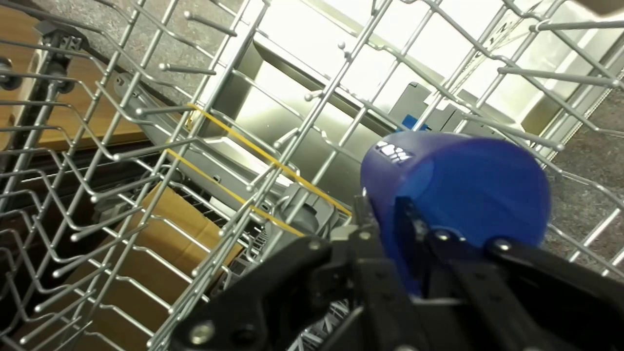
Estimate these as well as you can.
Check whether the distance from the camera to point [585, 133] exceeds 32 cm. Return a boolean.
true
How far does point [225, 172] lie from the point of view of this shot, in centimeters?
Around 32 cm.
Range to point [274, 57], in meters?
It's about 0.59 m away.
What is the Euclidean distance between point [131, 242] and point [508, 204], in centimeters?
I'd say 30 cm.
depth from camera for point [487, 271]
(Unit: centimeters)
Depth: 10 cm.
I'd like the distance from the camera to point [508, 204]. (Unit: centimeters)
The depth is 15 cm.
